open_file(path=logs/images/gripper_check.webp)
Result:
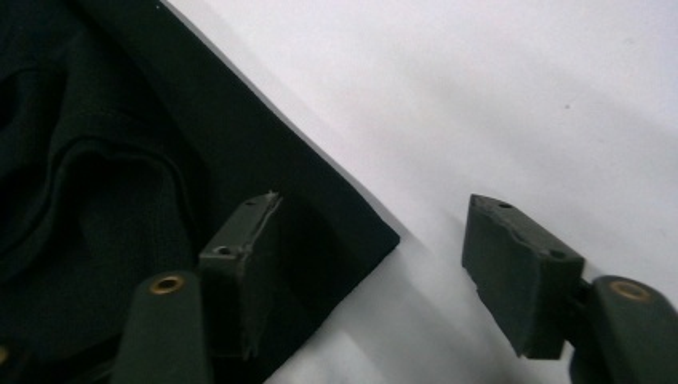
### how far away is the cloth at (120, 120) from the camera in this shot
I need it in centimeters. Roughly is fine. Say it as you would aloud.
twelve centimetres

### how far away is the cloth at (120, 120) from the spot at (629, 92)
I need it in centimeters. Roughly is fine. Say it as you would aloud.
seventeen centimetres

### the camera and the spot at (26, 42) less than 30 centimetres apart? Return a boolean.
true

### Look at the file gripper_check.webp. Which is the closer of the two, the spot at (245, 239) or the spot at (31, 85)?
the spot at (245, 239)

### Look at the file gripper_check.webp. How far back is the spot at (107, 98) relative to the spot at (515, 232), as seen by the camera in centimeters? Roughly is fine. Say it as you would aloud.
five centimetres

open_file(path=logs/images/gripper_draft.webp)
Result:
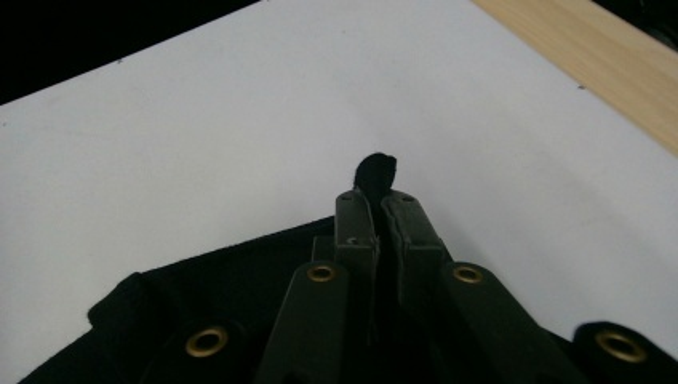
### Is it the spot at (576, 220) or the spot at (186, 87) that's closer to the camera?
the spot at (576, 220)

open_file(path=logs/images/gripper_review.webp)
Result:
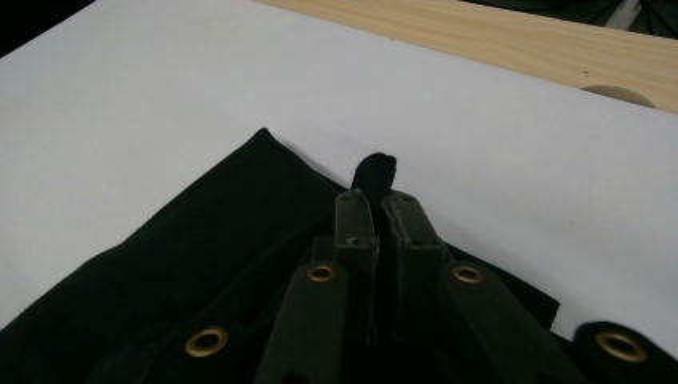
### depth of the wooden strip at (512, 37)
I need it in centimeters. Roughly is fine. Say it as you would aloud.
twenty-seven centimetres

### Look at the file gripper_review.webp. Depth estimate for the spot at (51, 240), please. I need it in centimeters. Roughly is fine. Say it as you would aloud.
twenty-two centimetres

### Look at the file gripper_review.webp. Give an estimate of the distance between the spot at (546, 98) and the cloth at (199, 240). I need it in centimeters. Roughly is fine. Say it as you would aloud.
twenty-one centimetres

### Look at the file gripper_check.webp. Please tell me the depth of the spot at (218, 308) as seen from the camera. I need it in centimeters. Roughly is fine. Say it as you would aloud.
seven centimetres

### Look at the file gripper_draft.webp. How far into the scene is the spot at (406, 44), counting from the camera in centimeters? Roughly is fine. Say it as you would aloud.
twenty-four centimetres

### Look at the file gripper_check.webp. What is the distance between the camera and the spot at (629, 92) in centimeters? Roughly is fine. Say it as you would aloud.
eleven centimetres

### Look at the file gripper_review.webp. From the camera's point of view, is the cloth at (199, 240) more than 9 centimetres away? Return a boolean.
true

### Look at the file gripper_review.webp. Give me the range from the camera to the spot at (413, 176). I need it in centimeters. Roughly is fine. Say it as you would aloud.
nineteen centimetres

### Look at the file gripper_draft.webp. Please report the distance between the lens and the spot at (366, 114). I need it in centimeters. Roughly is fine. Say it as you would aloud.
twenty-one centimetres

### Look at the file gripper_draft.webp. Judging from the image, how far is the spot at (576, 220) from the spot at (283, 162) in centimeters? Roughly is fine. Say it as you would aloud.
sixteen centimetres

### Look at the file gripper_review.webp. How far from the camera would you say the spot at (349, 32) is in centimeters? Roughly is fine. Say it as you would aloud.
twenty-eight centimetres

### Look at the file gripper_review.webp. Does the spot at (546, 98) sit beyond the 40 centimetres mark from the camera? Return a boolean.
false

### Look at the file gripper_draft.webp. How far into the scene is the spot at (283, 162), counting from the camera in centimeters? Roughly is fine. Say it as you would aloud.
twenty centimetres

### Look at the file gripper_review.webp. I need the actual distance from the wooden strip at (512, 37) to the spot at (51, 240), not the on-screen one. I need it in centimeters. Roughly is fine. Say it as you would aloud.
thirty-six centimetres

